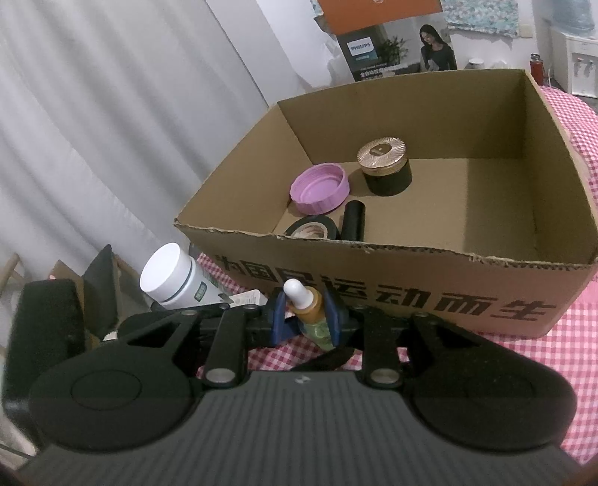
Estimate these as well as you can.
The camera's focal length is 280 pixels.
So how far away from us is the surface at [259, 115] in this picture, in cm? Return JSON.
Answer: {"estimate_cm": 148.4}
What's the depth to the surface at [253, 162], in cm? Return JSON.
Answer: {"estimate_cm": 31.9}
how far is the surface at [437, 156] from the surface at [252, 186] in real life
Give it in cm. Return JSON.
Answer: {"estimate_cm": 22.8}
